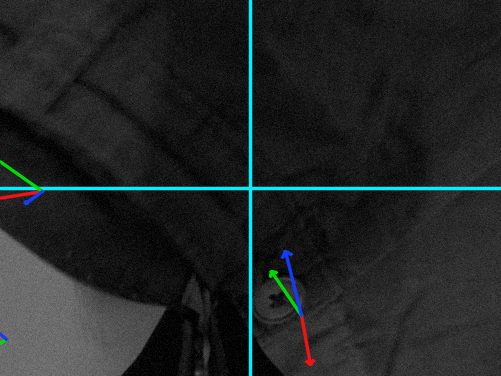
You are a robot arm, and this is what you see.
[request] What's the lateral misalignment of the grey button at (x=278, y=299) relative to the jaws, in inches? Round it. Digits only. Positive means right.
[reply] +1
